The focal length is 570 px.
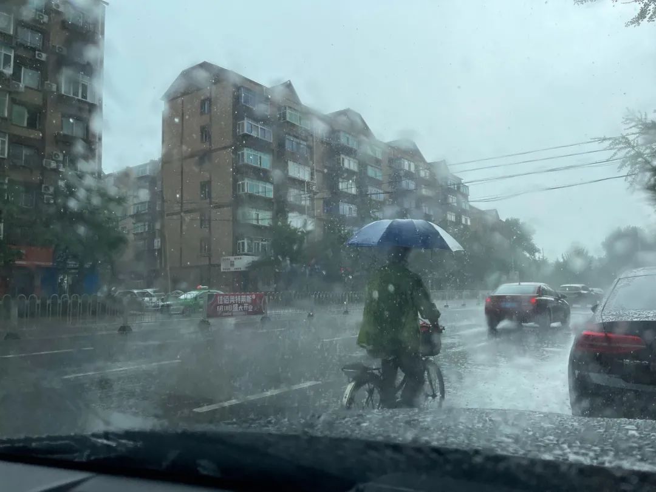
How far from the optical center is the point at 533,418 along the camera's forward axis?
210 cm

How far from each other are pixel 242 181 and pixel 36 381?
28436 mm

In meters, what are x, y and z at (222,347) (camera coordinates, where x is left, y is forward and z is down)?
(2.07, 11.14, 1.98)

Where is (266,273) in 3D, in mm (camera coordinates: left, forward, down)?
(3536, 33031, 1566)

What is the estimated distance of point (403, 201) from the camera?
37531mm

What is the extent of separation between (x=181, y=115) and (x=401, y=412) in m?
30.2

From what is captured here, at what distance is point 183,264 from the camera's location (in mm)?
35906

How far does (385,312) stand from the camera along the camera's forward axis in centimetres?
434

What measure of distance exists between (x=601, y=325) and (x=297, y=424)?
9.91 feet

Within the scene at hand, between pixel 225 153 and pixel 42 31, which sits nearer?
pixel 42 31

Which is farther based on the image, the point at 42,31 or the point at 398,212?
the point at 398,212

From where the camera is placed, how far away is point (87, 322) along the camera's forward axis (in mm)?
15641

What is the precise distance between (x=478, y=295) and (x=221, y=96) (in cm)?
2437

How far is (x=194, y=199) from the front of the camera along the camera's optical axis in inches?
1294

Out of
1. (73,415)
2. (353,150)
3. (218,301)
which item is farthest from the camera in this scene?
(353,150)

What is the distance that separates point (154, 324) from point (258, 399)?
12937 mm

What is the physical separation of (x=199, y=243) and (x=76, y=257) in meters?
11.0

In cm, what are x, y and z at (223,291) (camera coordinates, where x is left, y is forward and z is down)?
(626, 3425, 272)

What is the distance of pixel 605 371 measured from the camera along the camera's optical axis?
3990mm

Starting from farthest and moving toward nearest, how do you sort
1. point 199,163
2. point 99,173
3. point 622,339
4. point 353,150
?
point 353,150, point 199,163, point 99,173, point 622,339

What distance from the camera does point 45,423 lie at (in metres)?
4.71

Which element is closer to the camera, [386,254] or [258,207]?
[386,254]

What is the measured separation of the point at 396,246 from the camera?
4480 millimetres
